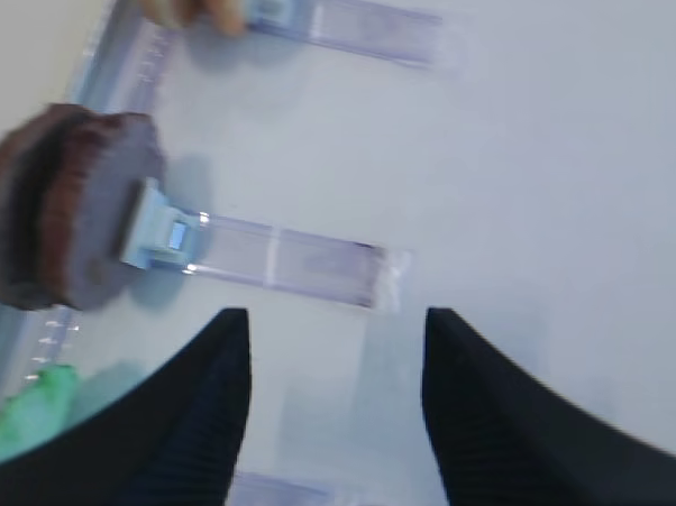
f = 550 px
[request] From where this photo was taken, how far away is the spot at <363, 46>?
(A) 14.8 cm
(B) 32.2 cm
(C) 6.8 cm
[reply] (B) 32.2 cm
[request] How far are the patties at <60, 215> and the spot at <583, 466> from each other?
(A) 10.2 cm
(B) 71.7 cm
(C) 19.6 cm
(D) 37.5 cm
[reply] (C) 19.6 cm
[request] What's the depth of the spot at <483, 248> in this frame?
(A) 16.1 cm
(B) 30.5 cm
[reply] (B) 30.5 cm
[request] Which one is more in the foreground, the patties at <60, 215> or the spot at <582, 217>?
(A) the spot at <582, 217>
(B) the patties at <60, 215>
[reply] (B) the patties at <60, 215>
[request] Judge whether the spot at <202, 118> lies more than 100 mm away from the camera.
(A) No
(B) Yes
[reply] (B) Yes
